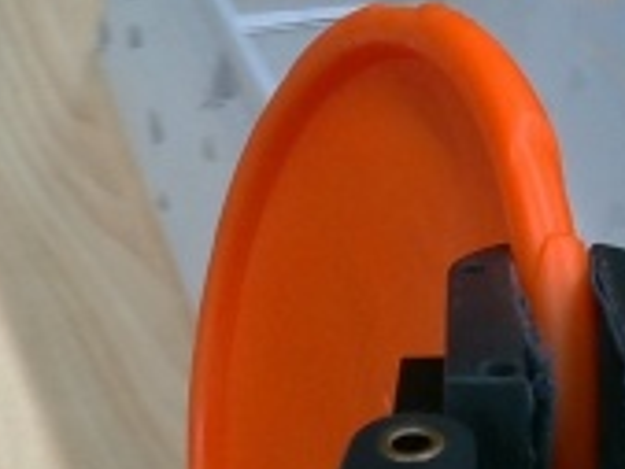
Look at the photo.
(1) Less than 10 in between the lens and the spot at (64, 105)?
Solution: no
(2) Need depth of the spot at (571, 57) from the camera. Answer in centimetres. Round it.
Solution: 53 cm
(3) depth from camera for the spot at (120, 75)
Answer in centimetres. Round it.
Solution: 49 cm
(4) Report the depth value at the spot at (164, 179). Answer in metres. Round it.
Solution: 0.46 m
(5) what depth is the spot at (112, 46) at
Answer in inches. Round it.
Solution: 19 in
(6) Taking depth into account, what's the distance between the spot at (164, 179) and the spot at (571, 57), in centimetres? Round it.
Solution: 28 cm
